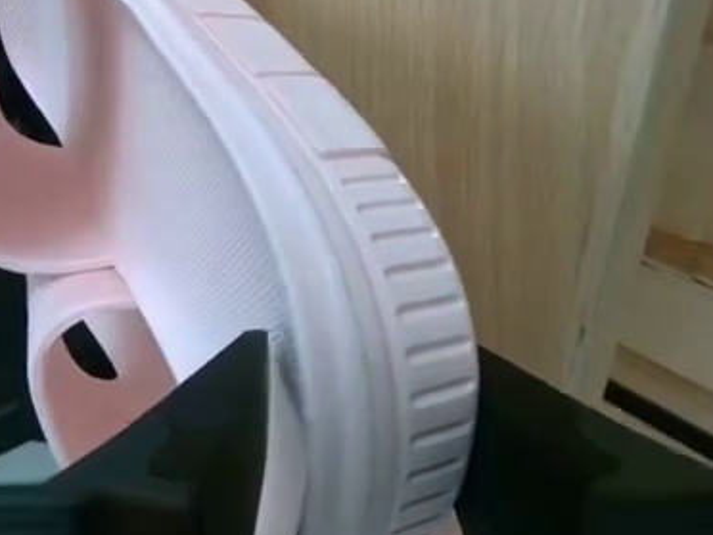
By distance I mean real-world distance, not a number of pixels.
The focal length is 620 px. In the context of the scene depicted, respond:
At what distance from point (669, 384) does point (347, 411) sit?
23.5 centimetres

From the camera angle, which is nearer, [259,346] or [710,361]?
[259,346]

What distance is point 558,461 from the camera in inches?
2.62

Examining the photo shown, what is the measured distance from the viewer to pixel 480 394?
0.09 metres

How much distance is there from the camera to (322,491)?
8.4 cm

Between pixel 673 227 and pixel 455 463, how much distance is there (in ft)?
0.65

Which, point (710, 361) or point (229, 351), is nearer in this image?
point (229, 351)

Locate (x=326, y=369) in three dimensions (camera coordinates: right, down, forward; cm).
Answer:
(-0.4, 1.3, 8.0)

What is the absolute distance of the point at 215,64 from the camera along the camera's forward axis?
0.09 meters

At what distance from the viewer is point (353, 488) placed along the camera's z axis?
0.273 ft

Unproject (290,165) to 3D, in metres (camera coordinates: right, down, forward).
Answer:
(-0.009, -0.014, 0.084)

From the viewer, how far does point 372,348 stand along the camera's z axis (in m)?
0.08

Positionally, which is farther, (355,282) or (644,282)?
(644,282)

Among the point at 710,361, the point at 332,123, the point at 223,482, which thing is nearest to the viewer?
the point at 223,482

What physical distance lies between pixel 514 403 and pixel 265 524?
0.04 meters

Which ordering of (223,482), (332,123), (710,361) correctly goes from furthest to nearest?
(710,361)
(332,123)
(223,482)

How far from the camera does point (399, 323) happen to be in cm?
8.2

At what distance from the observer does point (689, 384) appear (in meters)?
0.27

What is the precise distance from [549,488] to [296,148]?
5.1cm

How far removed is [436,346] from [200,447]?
3.4 cm

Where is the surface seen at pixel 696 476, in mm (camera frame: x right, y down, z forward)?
(32, 20, 63)

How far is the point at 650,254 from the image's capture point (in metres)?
0.26
